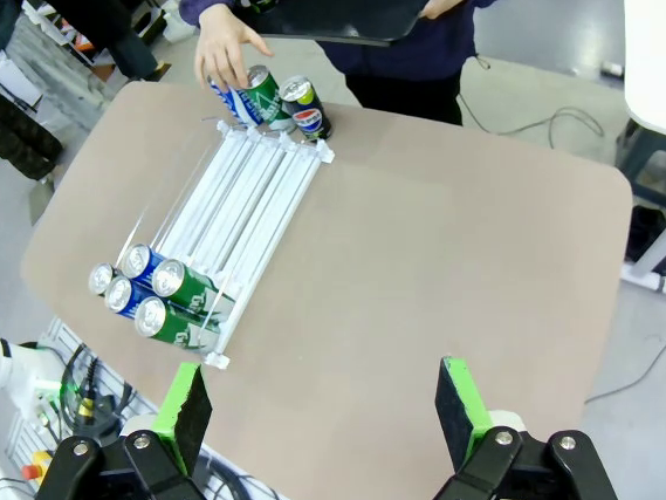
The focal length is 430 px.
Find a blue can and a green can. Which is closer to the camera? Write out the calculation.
Blue can: pixel (241, 108), depth ≈ 72.6 cm
Green can: pixel (176, 282), depth ≈ 50.7 cm
Compare the depths: 50.7 < 72.6
Closer to the camera: green can
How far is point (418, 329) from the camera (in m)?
0.532
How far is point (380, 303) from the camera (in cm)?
56.1
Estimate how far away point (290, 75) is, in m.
2.110
